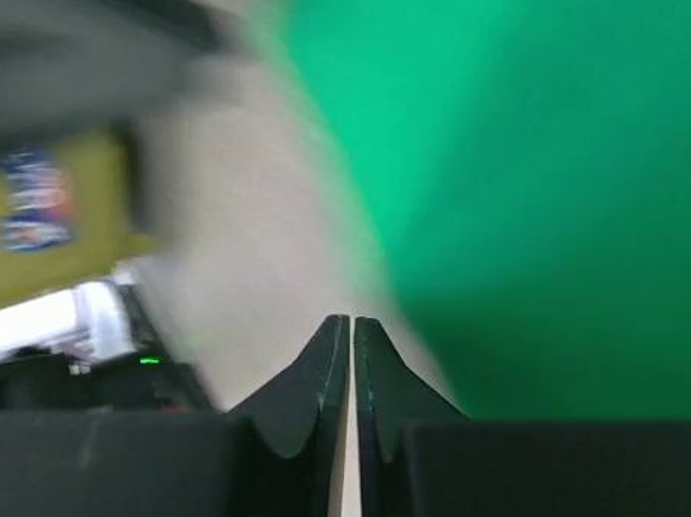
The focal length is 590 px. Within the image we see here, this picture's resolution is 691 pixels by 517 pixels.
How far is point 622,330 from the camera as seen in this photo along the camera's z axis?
0.444 feet

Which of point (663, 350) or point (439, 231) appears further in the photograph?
point (439, 231)

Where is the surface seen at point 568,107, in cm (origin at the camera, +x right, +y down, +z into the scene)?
(5.2, -3.5, 13.6)

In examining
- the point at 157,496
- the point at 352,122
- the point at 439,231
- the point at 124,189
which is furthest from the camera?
the point at 124,189

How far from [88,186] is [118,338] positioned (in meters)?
0.17

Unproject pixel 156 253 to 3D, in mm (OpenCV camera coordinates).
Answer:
(-149, -4, 468)

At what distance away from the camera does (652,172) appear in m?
0.12

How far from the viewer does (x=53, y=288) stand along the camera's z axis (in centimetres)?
45.3

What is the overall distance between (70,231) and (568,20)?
39.5 centimetres

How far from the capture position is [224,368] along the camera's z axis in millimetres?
404

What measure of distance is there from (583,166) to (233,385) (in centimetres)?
31.2

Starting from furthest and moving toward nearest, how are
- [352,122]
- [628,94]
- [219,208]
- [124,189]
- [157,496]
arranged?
[124,189]
[219,208]
[352,122]
[628,94]
[157,496]

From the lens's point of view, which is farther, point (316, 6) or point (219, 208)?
point (219, 208)

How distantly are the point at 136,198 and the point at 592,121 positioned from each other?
41.1cm

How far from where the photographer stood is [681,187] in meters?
0.12

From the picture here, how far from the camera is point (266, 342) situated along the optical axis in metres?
0.33

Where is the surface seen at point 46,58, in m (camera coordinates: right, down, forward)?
(-0.067, -0.045, 0.133)

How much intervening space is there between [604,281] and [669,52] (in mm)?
51

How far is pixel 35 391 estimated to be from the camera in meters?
0.46

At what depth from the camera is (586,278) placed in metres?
0.14

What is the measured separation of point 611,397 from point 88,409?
44.7 centimetres

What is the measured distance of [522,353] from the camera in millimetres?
161

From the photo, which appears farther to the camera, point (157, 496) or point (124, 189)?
point (124, 189)
